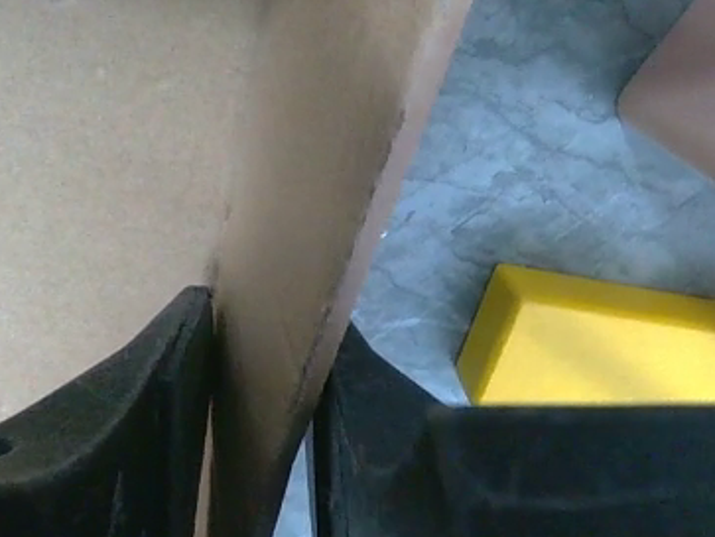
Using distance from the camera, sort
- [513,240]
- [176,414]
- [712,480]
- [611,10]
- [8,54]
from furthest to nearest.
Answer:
[513,240]
[611,10]
[8,54]
[176,414]
[712,480]

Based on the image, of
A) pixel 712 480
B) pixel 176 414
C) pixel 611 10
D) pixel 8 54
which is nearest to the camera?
pixel 712 480

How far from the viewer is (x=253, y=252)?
0.414 feet

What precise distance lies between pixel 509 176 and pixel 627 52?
1.26 inches

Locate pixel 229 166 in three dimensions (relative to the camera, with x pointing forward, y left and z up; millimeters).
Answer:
(141, 24, 19)

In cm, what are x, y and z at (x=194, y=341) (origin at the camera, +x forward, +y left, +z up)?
(11.8, 2.5, -1.1)

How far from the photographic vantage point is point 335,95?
9.6 centimetres

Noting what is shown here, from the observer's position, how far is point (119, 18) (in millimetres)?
125

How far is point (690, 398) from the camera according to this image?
0.176 m

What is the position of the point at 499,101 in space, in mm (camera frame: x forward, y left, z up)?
(149, -27, 32)

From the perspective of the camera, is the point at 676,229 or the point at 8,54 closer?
the point at 8,54

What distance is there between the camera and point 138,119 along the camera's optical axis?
0.134 metres

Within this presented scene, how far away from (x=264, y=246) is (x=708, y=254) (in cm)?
10.7

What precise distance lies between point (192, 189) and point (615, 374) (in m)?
0.096

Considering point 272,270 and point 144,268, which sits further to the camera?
point 144,268

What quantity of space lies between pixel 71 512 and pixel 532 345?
0.397 feet

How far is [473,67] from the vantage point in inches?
5.72

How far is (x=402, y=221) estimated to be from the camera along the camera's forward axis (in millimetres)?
159

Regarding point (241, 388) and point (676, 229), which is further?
point (676, 229)

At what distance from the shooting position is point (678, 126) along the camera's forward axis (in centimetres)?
13.7

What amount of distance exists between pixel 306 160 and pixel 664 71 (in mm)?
78

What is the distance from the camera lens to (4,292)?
14.6 cm

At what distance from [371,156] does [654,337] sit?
0.104m
